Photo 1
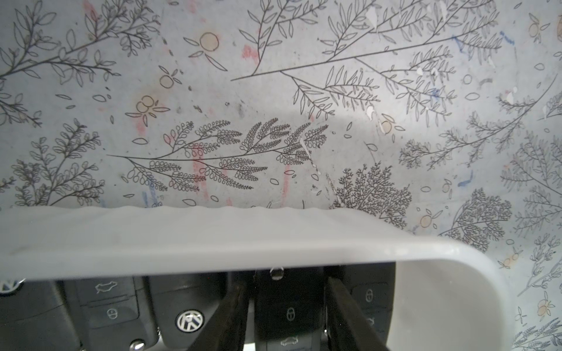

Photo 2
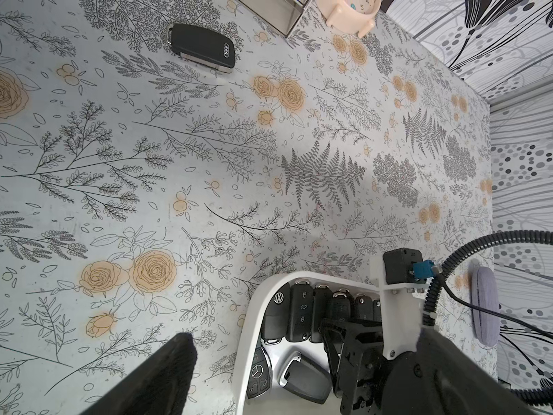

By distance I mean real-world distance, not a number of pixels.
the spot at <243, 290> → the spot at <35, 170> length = 0.21 m
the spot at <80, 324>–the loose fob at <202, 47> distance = 0.28 m
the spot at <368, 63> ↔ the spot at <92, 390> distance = 0.54 m
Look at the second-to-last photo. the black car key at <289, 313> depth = 0.09 m
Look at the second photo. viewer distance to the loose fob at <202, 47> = 0.27 m
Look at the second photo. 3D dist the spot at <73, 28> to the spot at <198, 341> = 0.31 m
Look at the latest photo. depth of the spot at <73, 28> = 0.24 m
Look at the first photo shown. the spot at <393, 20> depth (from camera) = 0.11 m
